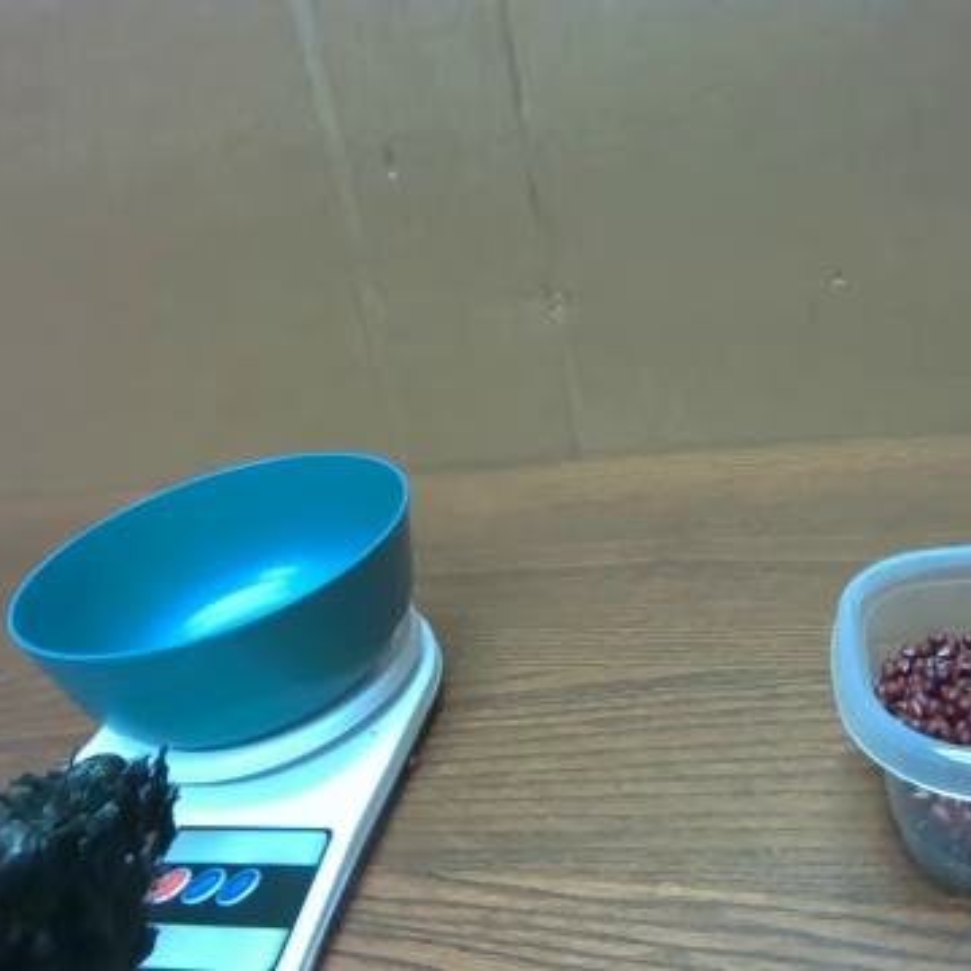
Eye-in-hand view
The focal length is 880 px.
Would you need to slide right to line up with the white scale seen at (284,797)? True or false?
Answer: false
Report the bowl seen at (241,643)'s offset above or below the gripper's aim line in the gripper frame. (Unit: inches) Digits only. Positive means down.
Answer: 4.3
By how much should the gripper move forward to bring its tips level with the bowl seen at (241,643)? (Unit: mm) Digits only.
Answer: 186
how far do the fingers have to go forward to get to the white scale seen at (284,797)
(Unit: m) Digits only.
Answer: 0.186
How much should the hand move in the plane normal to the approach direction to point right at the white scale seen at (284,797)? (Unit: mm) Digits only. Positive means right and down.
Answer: [-123, 182]
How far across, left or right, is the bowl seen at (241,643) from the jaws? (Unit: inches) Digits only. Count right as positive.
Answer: -5.0
